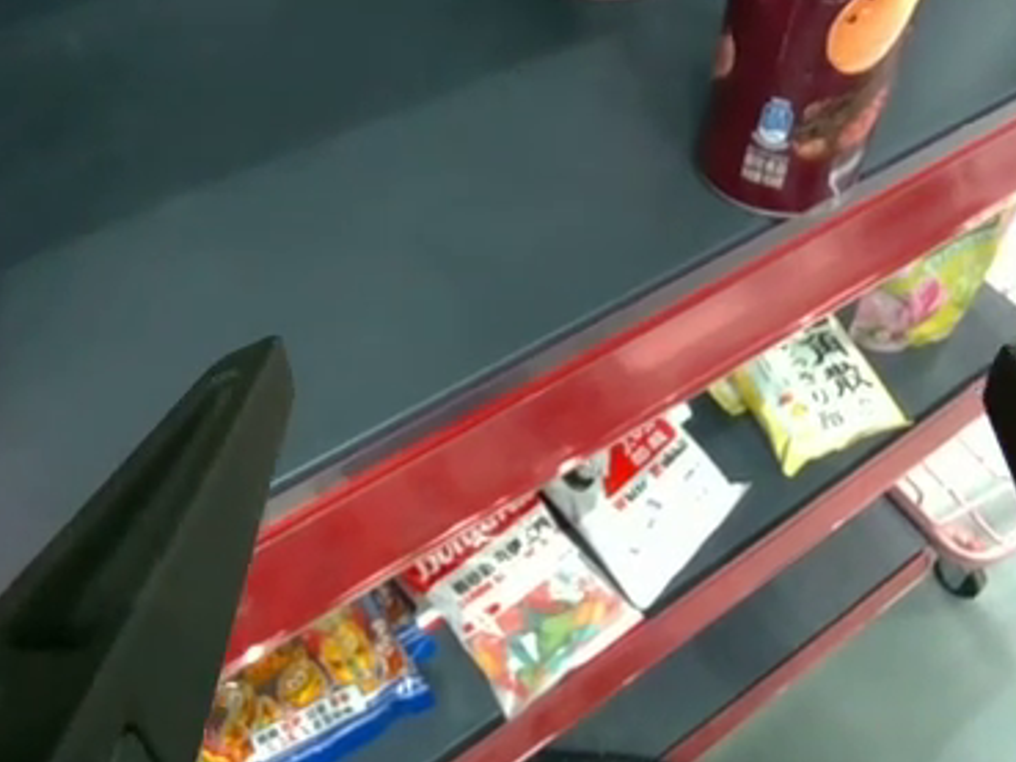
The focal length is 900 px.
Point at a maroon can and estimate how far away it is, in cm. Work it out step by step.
Pixel: (813, 31)
Endpoints: (725, 25), (893, 69)
Size in the image = √((893 − 725)² + (69 − 25)²) = 174 px
True size ≈ 6.3 cm
Depth = focal length × true size / size in the image = 900 × 6.3 / 174 = 32.6 cm
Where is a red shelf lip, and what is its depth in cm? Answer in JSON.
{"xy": [342, 535], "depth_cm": 28.1}
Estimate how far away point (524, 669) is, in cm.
65.7
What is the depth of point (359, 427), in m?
0.286
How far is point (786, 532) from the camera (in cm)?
75.9
